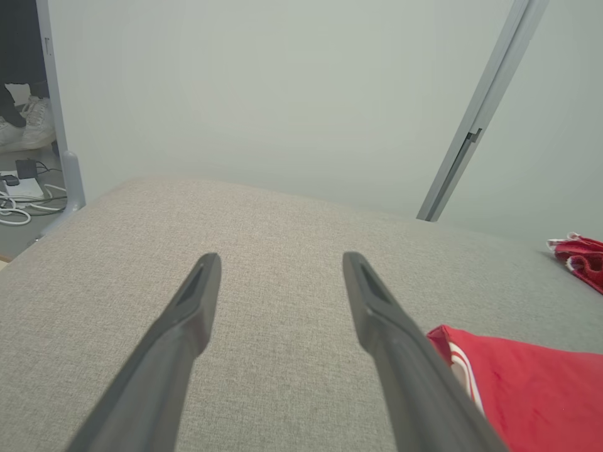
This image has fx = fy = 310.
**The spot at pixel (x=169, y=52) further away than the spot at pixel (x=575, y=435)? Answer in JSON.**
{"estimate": true}

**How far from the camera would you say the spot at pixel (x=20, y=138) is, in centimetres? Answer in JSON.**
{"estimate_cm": 131.4}

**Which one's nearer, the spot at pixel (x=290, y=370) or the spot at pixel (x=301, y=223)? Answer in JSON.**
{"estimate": "spot at pixel (x=290, y=370)"}

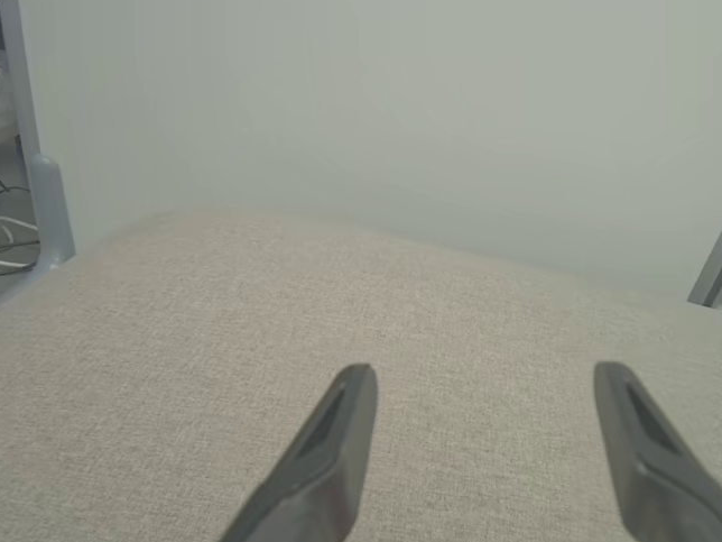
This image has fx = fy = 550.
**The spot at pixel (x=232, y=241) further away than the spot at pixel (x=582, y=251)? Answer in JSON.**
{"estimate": false}

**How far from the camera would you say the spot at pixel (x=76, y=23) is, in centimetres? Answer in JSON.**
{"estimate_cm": 79.6}

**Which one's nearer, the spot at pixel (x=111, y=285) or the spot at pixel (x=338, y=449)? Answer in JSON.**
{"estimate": "spot at pixel (x=338, y=449)"}

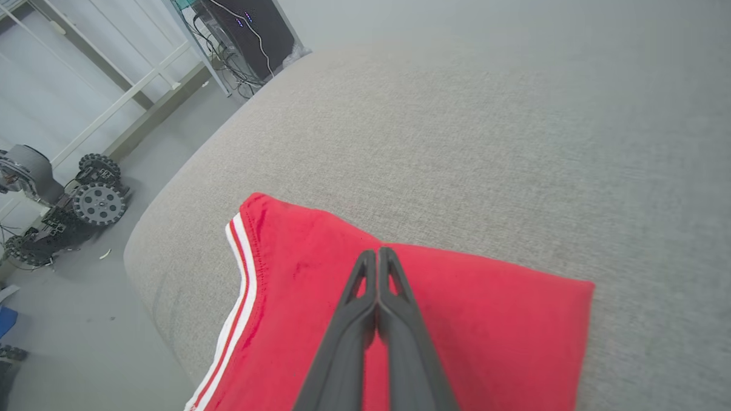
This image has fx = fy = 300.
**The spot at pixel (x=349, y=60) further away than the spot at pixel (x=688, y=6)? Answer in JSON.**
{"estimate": true}

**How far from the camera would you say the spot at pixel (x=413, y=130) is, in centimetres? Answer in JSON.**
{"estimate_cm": 25.3}

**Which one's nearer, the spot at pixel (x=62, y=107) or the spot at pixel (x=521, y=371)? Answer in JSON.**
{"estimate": "spot at pixel (x=521, y=371)"}

